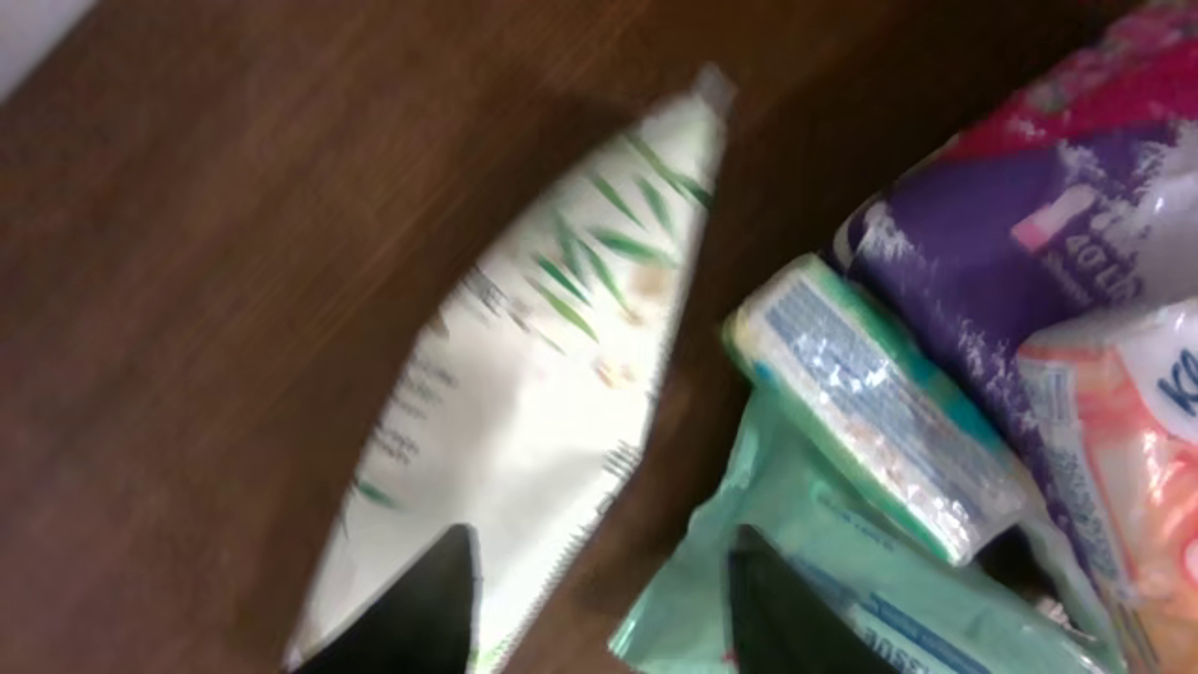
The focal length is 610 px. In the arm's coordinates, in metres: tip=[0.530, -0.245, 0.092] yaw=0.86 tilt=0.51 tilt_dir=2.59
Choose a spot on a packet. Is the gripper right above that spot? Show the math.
Packet: pixel (506, 446)
Where the gripper would land: (613, 490)
Gap right in the image ≈ -0.025 m
Gap up in the image ≈ 0.011 m
Image right, in the arm's axes = (cos(yaw), sin(yaw)) = (cos(0.86), sin(0.86)) = (0.652, 0.758)
Image up, in the arm's axes = (-sin(yaw), cos(yaw)) = (-0.758, 0.652)
Move = gap right * image right + gap up * image up = -0.025 * (0.652, 0.758) + 0.011 * (-0.758, 0.652) = (-0.025, -0.012) m
New position = tip + move = (0.530, -0.245) + (-0.025, -0.012) = (0.505, -0.257) m
Distance to move = sqrt((-0.025)^2 + (-0.012)^2) = 0.028 m
Lined up (within 0.02 m)? 0.028 >= 0.02, so no
